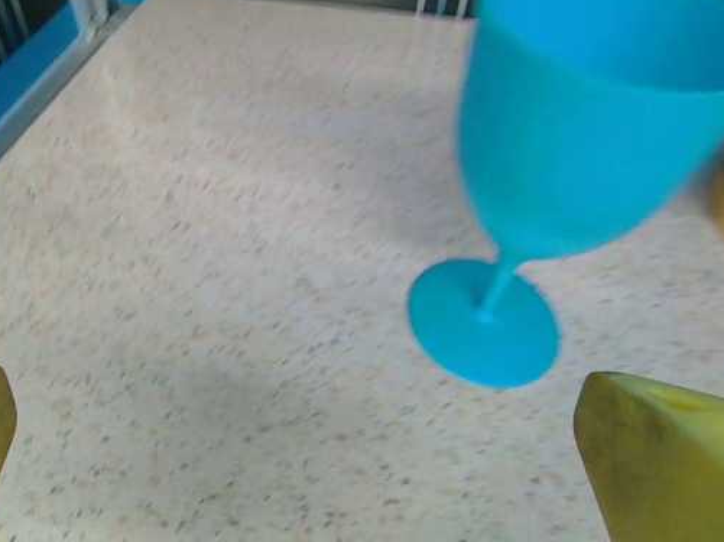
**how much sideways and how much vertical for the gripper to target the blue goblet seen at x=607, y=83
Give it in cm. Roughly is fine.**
Right: 8 centimeters; up: 3 centimeters.

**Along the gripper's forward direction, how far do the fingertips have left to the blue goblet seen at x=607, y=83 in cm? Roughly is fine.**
7 centimeters.

